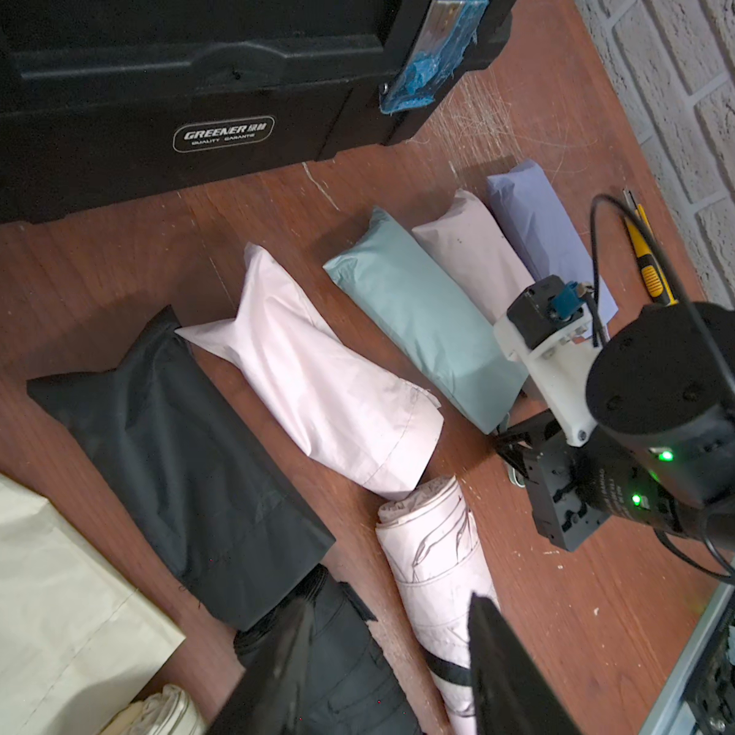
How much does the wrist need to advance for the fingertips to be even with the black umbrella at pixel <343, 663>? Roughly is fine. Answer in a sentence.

Looking down the gripper's axis, the fingertips are behind the black umbrella at pixel <343, 663> by 0.07 m.

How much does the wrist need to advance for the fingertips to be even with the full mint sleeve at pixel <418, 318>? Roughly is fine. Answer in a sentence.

Looking down the gripper's axis, the fingertips are behind the full mint sleeve at pixel <418, 318> by 0.22 m.

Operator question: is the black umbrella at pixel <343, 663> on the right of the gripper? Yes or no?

no

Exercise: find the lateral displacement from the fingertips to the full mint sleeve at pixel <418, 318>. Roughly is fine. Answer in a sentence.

The off-center distance of the full mint sleeve at pixel <418, 318> from the gripper centerline is 0.02 m to the right.

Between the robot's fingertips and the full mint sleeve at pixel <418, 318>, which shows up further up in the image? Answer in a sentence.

The full mint sleeve at pixel <418, 318> is further up in the image.

